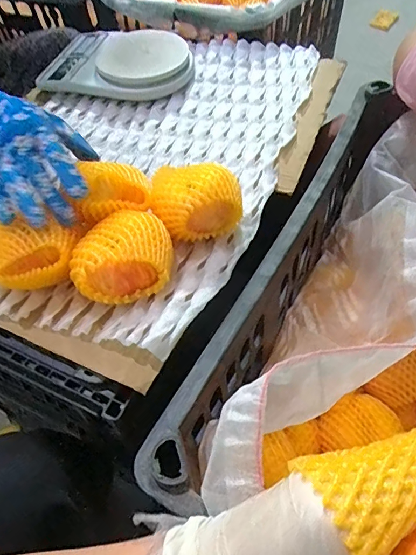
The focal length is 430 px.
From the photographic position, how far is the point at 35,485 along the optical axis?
13.35 inches

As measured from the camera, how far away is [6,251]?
364mm

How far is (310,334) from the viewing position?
0.406m

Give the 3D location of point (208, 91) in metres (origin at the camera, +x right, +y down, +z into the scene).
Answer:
(0.001, -0.272, 0.626)

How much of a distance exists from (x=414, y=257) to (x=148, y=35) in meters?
0.539

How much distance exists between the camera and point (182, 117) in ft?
1.934

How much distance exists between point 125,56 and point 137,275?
0.458 metres

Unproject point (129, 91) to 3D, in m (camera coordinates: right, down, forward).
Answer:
(-0.119, -0.282, 0.647)

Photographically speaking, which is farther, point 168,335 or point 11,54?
point 11,54

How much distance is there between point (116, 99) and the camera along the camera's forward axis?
2.104 ft

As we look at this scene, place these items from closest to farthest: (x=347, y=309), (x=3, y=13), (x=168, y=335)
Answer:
(x=168, y=335)
(x=347, y=309)
(x=3, y=13)

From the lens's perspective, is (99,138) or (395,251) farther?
(99,138)

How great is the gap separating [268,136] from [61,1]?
0.636 metres

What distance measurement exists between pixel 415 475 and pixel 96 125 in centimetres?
55.8

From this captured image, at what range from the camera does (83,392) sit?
36.4cm

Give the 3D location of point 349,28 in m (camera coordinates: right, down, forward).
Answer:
(0.618, -1.089, 1.869)

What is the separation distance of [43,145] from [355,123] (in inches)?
12.79

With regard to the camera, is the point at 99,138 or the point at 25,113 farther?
the point at 99,138

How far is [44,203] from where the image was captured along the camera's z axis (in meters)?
0.381

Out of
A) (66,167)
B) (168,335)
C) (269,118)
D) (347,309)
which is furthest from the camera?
(269,118)

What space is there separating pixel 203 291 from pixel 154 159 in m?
0.234

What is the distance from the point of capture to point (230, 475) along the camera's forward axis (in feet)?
0.850

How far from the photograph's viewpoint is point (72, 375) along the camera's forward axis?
1.200ft
